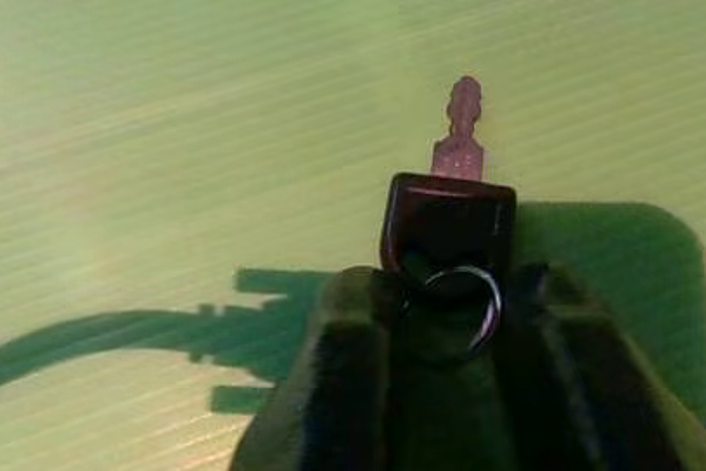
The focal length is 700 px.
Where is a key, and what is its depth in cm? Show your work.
Position in the image: (450, 219)
Edges: (443, 268), (462, 79)
Span in pixels = sqrt((462 - 443)^2 + (268 - 79)^2) = 190 px
Actual span ≈ 3.3 cm
Depth = focal length * actual span / span in pixels = 700 * 3.3 / 190 = 12.2 cm
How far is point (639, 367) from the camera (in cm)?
7.5
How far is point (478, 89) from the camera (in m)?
0.12
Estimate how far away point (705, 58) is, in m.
0.13
